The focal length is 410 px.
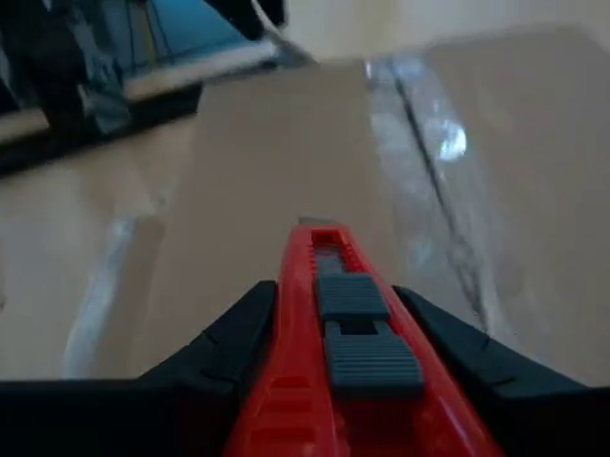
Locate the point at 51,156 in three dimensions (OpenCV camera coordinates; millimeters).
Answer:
(-376, -107, 596)

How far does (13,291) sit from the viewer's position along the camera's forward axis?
16.77 inches

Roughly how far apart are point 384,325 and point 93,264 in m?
0.445

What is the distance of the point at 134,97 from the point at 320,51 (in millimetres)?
354

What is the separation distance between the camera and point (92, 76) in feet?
1.850

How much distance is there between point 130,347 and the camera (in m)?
0.370

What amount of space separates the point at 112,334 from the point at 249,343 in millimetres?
363

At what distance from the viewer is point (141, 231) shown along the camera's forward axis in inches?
18.79

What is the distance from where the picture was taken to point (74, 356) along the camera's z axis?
0.367m

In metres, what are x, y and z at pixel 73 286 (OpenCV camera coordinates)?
(-0.246, 0.061, 0.426)

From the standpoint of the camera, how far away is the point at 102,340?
37.7cm

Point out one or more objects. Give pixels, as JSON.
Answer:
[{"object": "red box cutter", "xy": [337, 323]}]

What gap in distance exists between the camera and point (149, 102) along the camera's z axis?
0.676m

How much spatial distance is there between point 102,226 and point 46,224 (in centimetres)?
7.8

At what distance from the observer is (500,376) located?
0.062 metres

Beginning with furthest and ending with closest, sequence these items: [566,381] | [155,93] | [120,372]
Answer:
[155,93], [120,372], [566,381]

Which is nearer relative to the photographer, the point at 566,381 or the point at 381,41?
the point at 566,381

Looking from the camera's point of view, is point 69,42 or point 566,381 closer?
point 566,381
